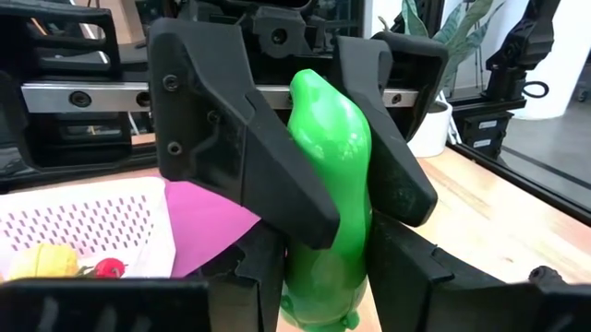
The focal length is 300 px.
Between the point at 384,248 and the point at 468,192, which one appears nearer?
the point at 384,248

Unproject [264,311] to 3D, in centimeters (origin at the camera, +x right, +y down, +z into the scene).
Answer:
(-0.8, 3.2, 6.8)

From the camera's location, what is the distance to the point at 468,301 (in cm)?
4.8

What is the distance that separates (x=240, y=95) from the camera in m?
0.086

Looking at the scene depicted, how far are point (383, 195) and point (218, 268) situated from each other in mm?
54

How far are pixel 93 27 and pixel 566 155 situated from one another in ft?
9.617

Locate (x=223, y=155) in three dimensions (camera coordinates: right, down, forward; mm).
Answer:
(-23, -4, 93)

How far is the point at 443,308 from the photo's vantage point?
0.055m

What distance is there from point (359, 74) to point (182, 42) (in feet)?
0.204

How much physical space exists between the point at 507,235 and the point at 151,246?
0.348m

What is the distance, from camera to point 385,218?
0.307 feet

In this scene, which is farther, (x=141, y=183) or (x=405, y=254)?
(x=141, y=183)

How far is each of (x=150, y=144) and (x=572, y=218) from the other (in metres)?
0.636

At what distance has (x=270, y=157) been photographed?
0.255ft

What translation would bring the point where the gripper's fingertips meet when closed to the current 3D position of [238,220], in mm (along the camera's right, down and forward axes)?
(-81, 43, 247)

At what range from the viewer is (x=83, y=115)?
0.363 ft

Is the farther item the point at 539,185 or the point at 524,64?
the point at 524,64

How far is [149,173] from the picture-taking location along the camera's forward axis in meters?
0.479

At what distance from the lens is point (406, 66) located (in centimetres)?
14.8

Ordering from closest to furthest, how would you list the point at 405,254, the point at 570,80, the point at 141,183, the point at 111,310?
the point at 111,310, the point at 405,254, the point at 141,183, the point at 570,80

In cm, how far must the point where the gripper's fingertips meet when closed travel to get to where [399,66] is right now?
8.8

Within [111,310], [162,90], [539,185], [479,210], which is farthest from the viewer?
[539,185]

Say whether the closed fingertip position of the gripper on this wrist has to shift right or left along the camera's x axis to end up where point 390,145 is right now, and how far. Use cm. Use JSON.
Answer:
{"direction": "right", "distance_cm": 1.8}

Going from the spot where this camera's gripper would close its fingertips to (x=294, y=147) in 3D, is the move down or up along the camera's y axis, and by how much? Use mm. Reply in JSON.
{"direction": "up", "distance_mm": 25}

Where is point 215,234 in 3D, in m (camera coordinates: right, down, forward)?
(-0.093, 0.074, 0.337)

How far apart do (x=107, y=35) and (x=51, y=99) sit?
0.093 ft

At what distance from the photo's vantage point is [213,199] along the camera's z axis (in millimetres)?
398
